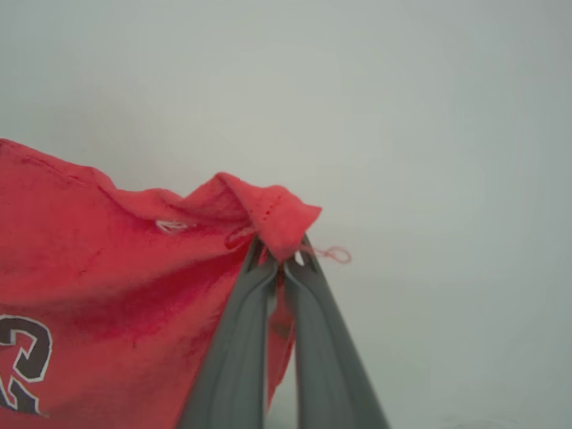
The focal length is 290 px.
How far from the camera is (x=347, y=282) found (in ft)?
1.241

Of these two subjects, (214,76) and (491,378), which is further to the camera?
(491,378)

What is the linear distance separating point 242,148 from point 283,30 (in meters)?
0.149

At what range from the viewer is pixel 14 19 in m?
0.349

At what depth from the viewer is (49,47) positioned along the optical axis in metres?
0.355

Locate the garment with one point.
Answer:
(75, 261)

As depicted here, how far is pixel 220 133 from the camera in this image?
0.345 metres

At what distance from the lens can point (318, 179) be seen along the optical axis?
1.114 feet

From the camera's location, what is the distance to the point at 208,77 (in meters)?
0.325

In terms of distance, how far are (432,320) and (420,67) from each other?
311mm

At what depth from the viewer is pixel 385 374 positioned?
16.45 inches

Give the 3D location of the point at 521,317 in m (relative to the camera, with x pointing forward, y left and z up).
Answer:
(0.346, -0.280, -0.122)

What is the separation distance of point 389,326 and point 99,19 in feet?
1.734

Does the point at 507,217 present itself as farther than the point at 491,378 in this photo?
No

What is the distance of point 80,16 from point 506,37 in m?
0.501

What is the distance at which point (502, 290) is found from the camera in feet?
1.115

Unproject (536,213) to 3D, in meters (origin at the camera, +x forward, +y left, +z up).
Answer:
(0.310, -0.266, 0.001)
